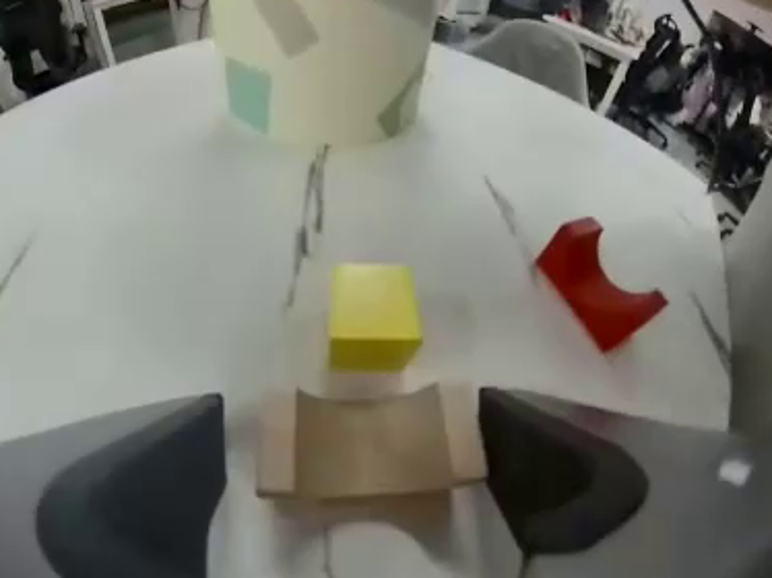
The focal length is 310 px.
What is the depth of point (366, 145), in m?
0.226
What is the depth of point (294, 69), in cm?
17.8
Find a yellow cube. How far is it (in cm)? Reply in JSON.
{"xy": [374, 333], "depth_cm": 9.8}
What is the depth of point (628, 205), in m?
0.212
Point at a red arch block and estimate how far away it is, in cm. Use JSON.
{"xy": [609, 310], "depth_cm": 12.3}
